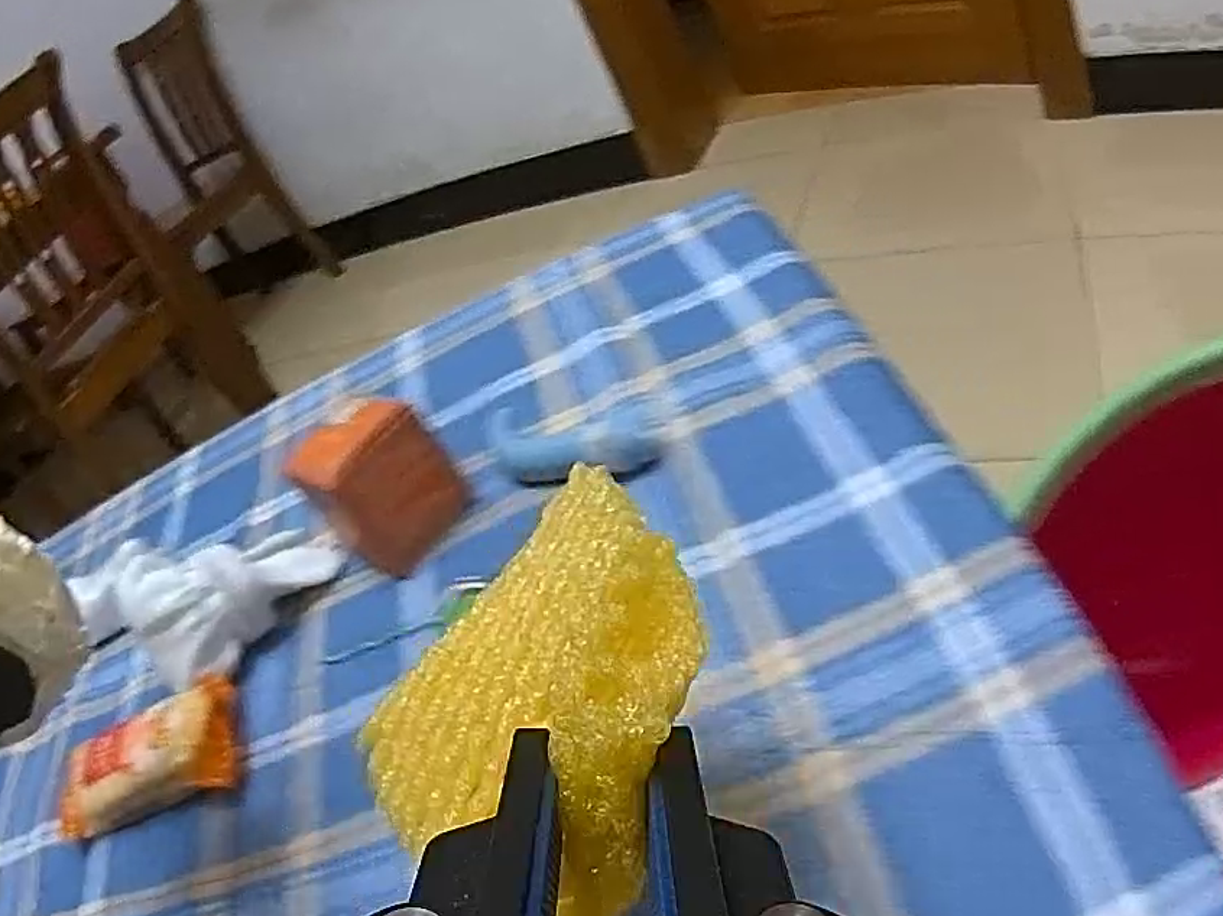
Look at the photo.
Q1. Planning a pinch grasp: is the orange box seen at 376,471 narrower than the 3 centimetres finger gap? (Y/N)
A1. N

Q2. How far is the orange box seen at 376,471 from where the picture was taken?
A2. Roughly 30.4 centimetres from the viewpoint.

